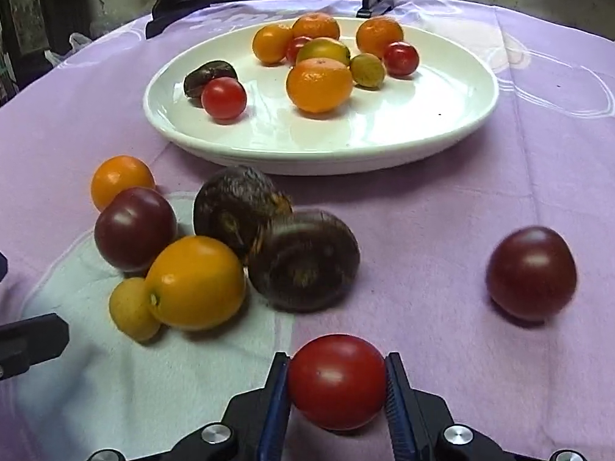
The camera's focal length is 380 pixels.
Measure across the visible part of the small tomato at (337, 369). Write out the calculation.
True size ≈ 3.1 cm
Edge pixels: (337, 333), (337, 432)
Size in pixels = 432 - 333 = 99 px
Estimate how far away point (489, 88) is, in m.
0.227
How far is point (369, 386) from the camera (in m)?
0.105
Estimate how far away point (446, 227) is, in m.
0.183
